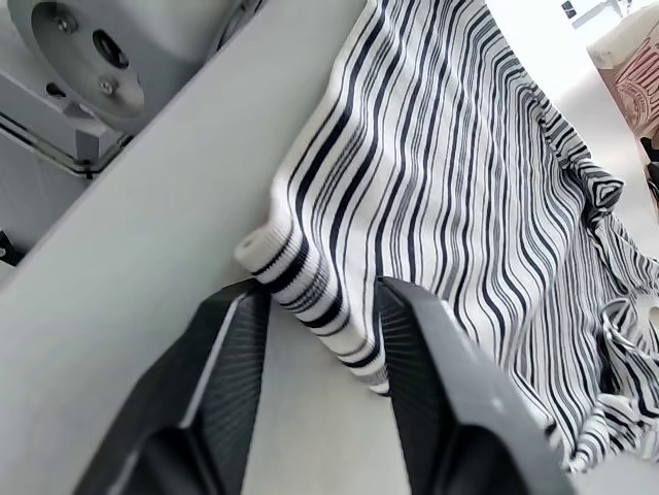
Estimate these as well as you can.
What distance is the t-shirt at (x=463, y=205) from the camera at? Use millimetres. 164
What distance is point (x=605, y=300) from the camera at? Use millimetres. 265
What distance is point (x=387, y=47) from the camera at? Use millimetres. 155
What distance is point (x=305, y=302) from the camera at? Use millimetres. 88
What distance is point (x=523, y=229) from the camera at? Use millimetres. 206
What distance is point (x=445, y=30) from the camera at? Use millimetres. 201
